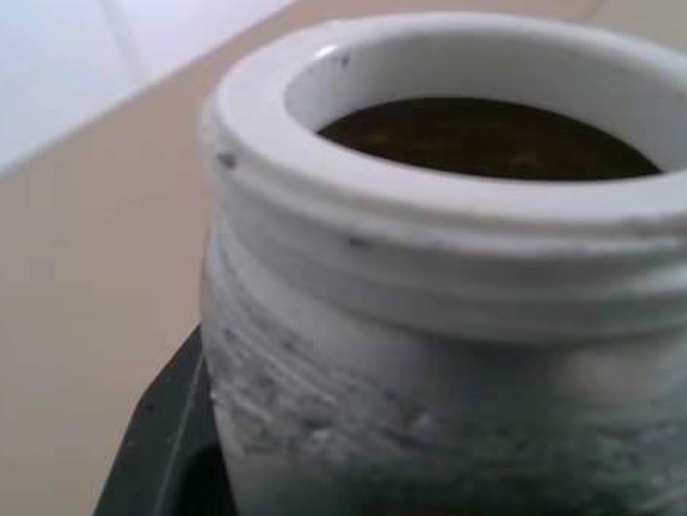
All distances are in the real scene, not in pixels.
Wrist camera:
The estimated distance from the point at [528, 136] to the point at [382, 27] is 20 mm.
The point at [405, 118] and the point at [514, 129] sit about 12 mm from each other.
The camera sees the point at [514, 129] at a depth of 66 mm.
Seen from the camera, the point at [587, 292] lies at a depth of 53 mm.
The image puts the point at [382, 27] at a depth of 64 mm.
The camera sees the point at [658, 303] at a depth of 53 mm.
